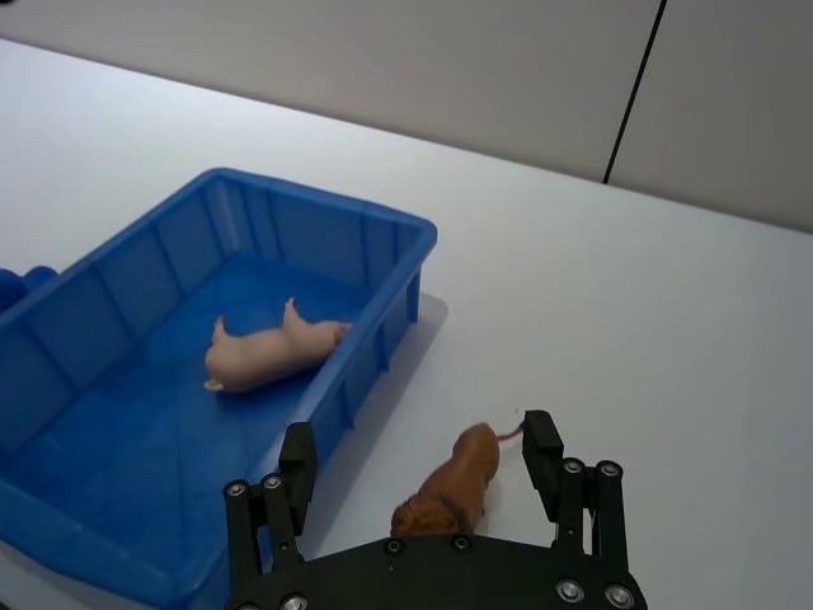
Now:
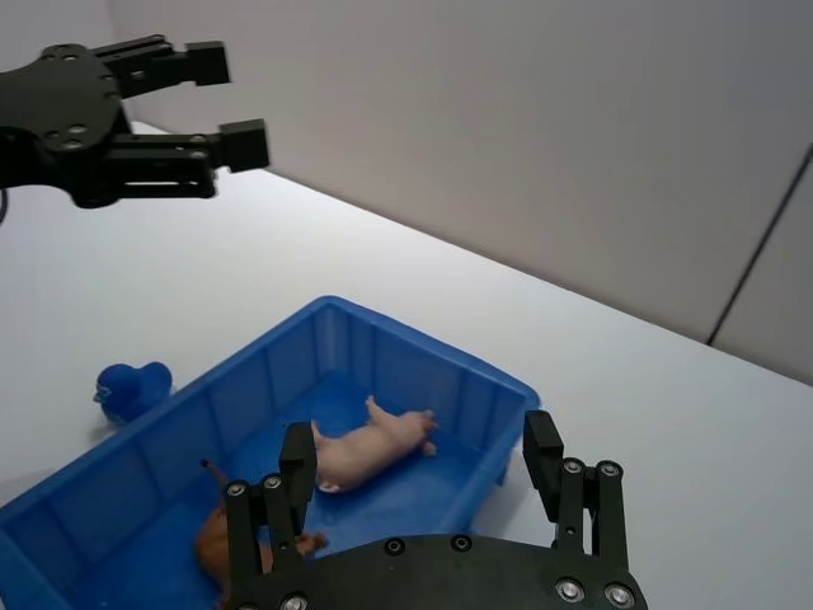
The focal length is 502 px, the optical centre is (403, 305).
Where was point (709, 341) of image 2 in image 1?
[604, 180]
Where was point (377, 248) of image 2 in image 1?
[271, 136]
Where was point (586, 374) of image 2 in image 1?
[488, 220]
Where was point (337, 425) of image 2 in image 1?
[249, 297]
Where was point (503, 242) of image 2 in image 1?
[398, 112]
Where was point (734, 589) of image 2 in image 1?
[625, 367]
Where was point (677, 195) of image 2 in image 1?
[554, 30]
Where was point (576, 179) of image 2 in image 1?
[457, 30]
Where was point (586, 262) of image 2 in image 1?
[479, 119]
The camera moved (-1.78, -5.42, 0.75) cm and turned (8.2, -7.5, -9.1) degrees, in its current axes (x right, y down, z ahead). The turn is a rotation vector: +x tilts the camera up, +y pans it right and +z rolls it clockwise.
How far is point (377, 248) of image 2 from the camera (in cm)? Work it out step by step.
Same point in image 1: (271, 136)
Lens distortion: small
Corrected for the turn = (271, 136) rotated by (-8.2, 7.5, 9.1) degrees = (364, 203)
Parallax in y = 203 − 248 = -45 px
Pixels from centre = 203 − 305 = -102 px
Depth = (focal length × move down − pixels from centre × move ahead) / parallax = (502 × (-5.42) − (-102) × 0.75) / (-45) = (-2720.84 − (-76.5)) / (-45) = -2644.34 / (-45) = 58.8 cm
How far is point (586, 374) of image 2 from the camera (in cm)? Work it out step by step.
Same point in image 1: (488, 220)
Lens distortion: small
Corrected for the turn = (488, 220) rotated by (-8.2, 7.5, 9.1) degrees = (563, 311)
Parallax in y = 311 − 374 = -63 px
Pixels from centre = 311 − 305 = 6 px
Depth = (focal length × move down − pixels from centre × move ahead) / parallax = (502 × (-5.42) − 6 × 0.75) / (-63) = (-2720.84 − 4.5) / (-63) = -2725.34 / (-63) = 43.3 cm
